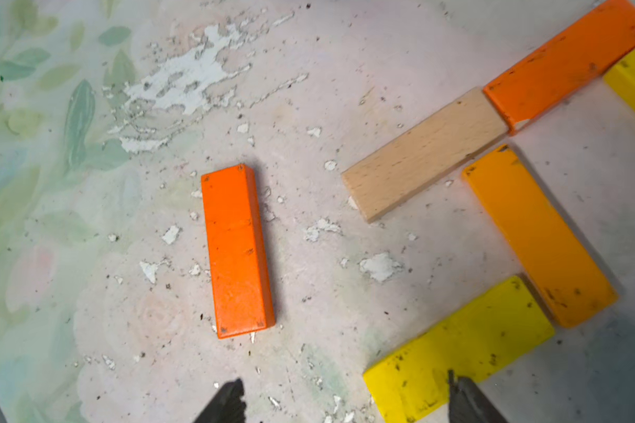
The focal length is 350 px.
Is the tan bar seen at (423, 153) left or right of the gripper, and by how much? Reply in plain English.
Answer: The left/right displacement of the tan bar seen at (423, 153) relative to the tool tip is 4.5 centimeters to the right.
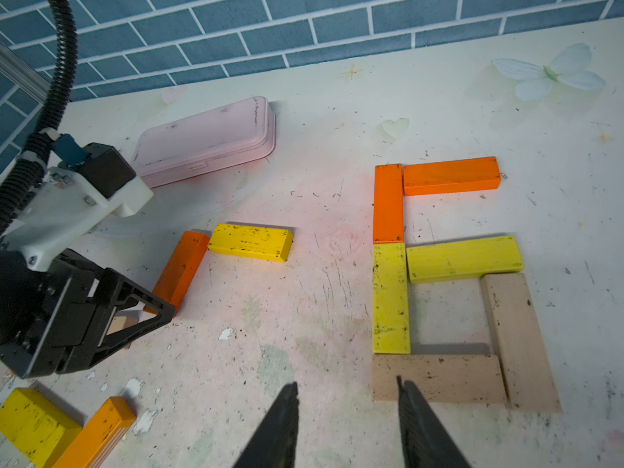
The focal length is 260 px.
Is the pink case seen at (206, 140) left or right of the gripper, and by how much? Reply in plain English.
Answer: The left/right displacement of the pink case seen at (206, 140) relative to the tool tip is 18.0 centimeters to the left.
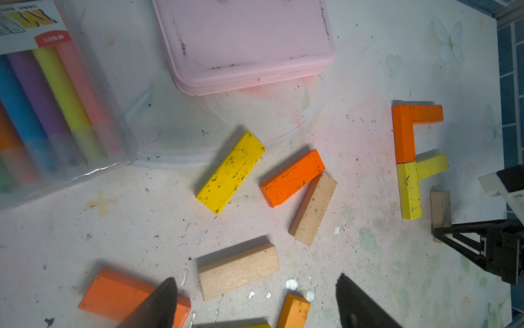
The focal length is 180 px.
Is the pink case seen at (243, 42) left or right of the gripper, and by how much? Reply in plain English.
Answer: The left/right displacement of the pink case seen at (243, 42) relative to the tool tip is 1.3 centimeters to the left.
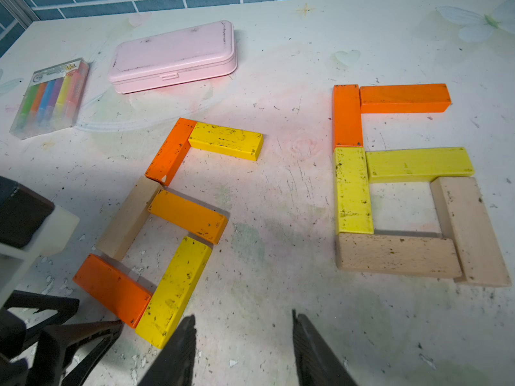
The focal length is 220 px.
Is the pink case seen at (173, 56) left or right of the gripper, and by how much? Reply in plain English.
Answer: The left/right displacement of the pink case seen at (173, 56) relative to the tool tip is 10.0 centimeters to the left.
